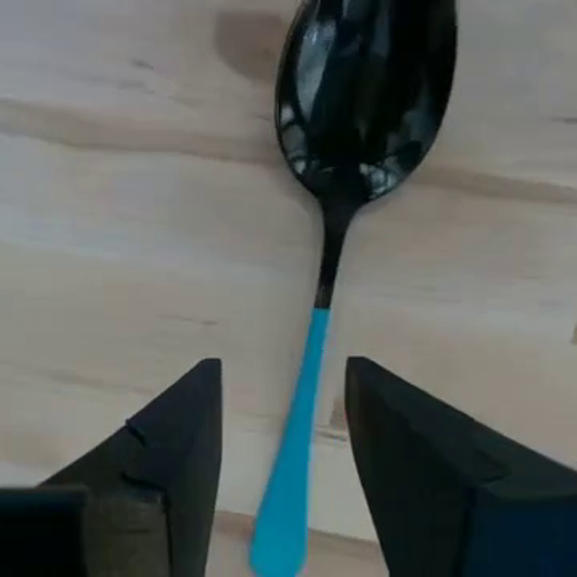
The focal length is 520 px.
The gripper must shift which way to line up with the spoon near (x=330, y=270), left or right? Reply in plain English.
For the spoon near (x=330, y=270), it's right.

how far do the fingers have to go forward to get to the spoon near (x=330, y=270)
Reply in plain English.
About 5.4 cm.

